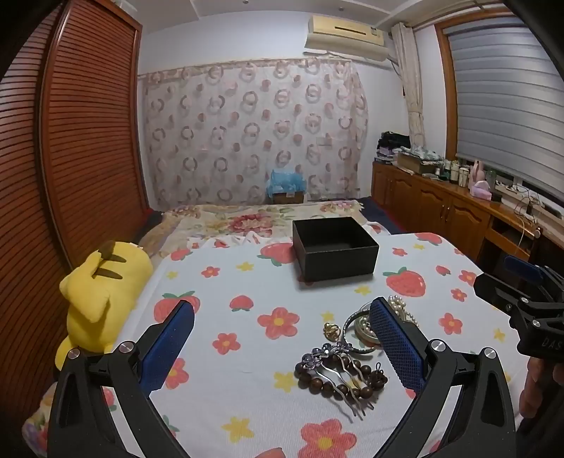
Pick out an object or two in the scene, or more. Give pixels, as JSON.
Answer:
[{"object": "brown wooden bead bracelet", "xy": [338, 377]}]

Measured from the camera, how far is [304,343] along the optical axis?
0.806ft

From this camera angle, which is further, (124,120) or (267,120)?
(267,120)

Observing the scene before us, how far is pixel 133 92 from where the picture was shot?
824 millimetres

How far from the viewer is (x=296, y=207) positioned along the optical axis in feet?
4.824

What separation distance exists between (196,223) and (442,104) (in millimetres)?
2362

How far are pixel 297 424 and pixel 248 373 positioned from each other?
0.268 ft

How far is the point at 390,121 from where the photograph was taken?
195.5cm

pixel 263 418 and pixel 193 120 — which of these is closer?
pixel 263 418

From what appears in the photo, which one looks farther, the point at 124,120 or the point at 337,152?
the point at 337,152

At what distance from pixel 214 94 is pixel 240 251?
197.9cm

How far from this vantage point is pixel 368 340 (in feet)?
0.773

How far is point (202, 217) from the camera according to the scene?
132.2cm

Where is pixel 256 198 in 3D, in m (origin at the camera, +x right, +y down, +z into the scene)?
(-0.262, -0.428, 2.233)

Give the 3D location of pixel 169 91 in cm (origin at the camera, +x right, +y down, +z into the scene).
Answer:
(-112.6, -148.9, 157.3)

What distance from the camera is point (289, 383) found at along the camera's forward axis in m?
0.197

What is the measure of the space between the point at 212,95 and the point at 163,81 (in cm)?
59.5

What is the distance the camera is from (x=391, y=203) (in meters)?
1.964
